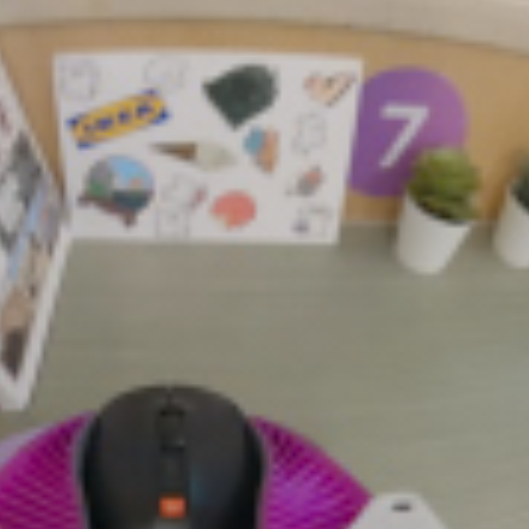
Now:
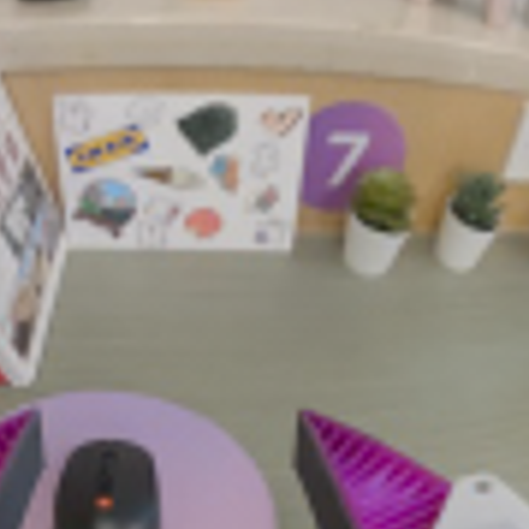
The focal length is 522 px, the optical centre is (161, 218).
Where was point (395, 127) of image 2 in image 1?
[456, 99]
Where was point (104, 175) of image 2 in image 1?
[114, 151]
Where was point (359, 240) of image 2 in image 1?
[417, 231]
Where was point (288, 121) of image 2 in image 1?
[337, 88]
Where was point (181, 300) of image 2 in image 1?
[207, 303]
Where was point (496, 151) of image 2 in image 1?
out of view
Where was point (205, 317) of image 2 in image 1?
[236, 325]
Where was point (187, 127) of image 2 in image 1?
[216, 93]
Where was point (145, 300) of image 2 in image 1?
[164, 303]
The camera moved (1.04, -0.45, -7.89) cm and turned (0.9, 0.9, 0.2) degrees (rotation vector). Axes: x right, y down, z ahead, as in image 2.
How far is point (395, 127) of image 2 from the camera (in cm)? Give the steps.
Match in image 1: (456, 99)
Lens distortion: too large to triangulate
Estimated depth ≈ 42.5 cm
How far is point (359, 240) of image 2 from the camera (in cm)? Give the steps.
Match in image 1: (417, 231)
Lens distortion: too large to triangulate
Estimated depth ≈ 44.0 cm
